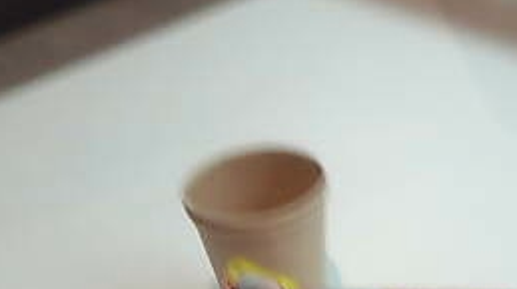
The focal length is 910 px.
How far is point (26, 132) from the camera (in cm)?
76.4
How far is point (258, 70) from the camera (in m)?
0.828
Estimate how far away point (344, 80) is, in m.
0.798
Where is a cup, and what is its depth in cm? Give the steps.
Position in the image: (278, 182)
Opposite edges: (190, 218), (324, 218)
Size in the image = 324 - 190 = 134 px
Physical size ≈ 6.9 cm
Distance from the camera = focal length · physical size / size in the image = 910 · 6.9 / 134 = 46.9 cm
